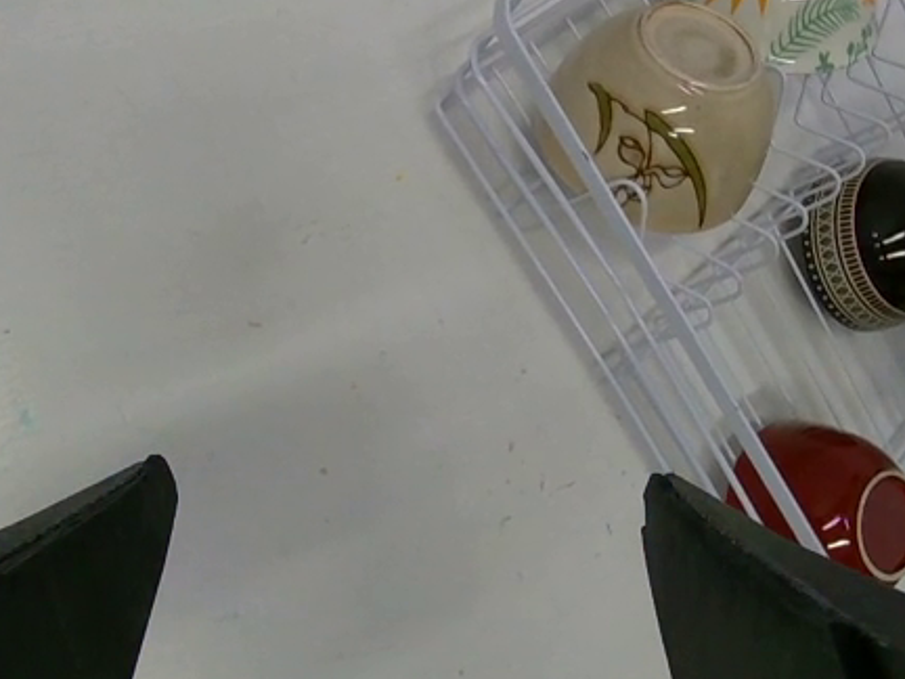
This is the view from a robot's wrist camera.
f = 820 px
To align with the gripper, the dish rack @ (732, 300) must be shifted in the image frame to the left.
The gripper backs away from the leaf drawing @ (834, 7) by moving to the left.
Sliding the dish rack @ (732, 300) over to the leaf drawing @ (834, 7) would move it in the image in this vertical direction: up.
